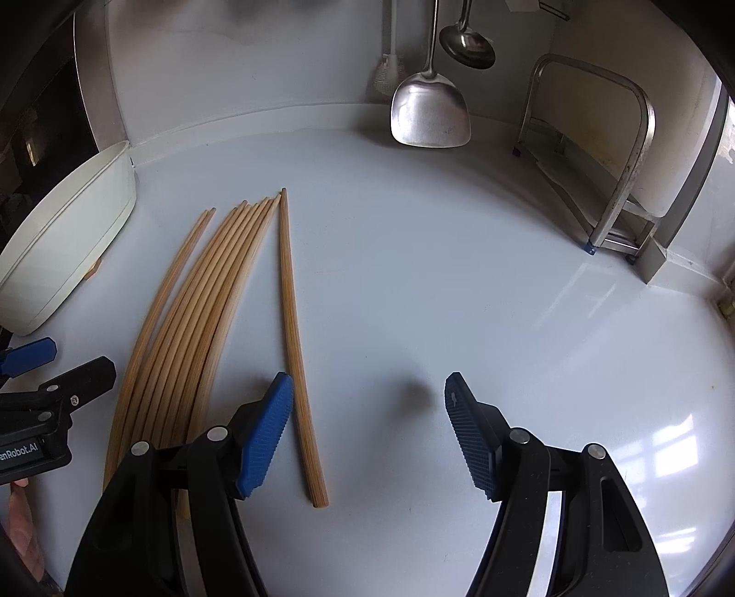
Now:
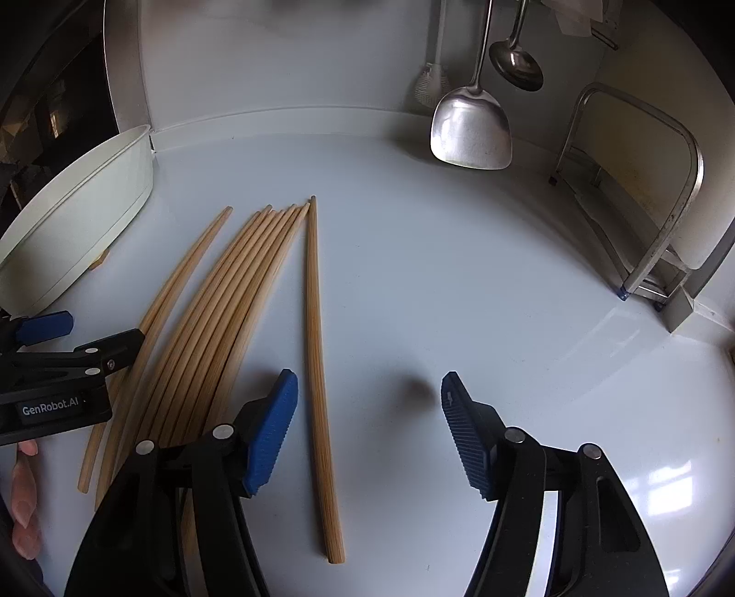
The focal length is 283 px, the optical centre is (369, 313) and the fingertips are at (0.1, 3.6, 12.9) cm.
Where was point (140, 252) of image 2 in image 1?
[131, 258]
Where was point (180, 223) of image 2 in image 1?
[166, 228]
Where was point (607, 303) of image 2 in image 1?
[577, 260]
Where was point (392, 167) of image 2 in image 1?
[357, 155]
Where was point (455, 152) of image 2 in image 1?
[414, 134]
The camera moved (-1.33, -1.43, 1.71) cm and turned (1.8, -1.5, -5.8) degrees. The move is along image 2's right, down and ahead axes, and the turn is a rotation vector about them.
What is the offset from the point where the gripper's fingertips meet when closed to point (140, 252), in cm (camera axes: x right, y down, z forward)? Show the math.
In image 1: (131, 258)
Lens distortion: too large to triangulate
Depth by eye: about 17.6 cm
Right of the camera: about -19.3 cm
Down from the camera: about -5.2 cm
From the fingertips = (right, down, depth) - fingertips = (-19.3, -5.2, 17.6) - (0.1, 3.6, 12.9) = (-19.4, -8.8, 4.7) cm
Between the fingers? no
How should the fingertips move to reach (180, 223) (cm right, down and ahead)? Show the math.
In image 1: (166, 228)
Lens distortion: too large to triangulate
Depth by eye: about 19.8 cm
Right of the camera: about -16.6 cm
Down from the camera: about -7.9 cm
From the fingertips = (right, down, depth) - fingertips = (-16.6, -7.9, 19.8) - (0.1, 3.6, 12.9) = (-16.7, -11.5, 6.9) cm
Between the fingers? no
